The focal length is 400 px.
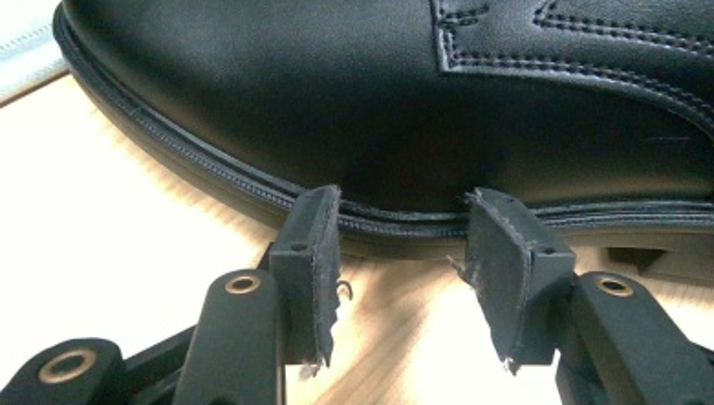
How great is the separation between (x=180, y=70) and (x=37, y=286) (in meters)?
0.081

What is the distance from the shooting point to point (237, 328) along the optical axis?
0.061m

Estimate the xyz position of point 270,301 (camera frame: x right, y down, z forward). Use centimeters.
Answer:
(-1.5, 1.7, 6.7)

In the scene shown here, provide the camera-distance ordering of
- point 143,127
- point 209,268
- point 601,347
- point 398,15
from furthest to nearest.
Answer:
point 209,268 → point 143,127 → point 398,15 → point 601,347

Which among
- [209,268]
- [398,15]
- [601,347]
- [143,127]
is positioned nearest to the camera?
[601,347]

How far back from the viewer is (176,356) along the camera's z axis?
69mm

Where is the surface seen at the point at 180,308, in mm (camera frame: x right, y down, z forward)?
(-55, 33, 125)

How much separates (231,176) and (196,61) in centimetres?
4.0

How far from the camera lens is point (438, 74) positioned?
8.5cm

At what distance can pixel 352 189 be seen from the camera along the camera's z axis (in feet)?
0.330

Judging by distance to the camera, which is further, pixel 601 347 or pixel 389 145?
pixel 389 145

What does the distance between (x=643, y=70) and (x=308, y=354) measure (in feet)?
0.295

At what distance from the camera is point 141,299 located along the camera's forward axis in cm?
12.6

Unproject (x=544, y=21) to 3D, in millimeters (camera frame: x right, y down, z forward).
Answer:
(39, -38, 82)

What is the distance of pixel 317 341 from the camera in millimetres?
76

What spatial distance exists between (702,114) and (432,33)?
0.061 m

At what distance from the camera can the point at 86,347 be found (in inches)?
2.41

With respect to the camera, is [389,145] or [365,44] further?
[389,145]

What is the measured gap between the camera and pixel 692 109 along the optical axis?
8.3 cm

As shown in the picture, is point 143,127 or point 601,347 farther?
point 143,127

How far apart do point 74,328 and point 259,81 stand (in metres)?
0.094

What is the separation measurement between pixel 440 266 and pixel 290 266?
6.7cm

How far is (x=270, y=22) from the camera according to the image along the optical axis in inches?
3.60
